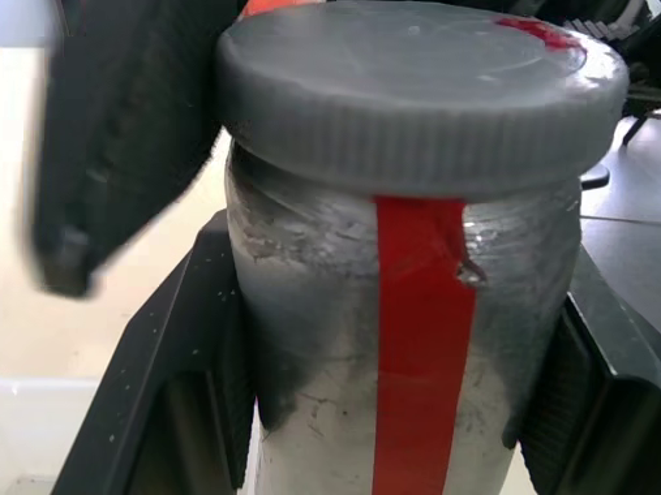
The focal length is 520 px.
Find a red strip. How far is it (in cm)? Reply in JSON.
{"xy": [428, 309], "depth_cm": 5.6}
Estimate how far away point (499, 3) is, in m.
0.098
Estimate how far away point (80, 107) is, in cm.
4.9
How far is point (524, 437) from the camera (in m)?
0.073
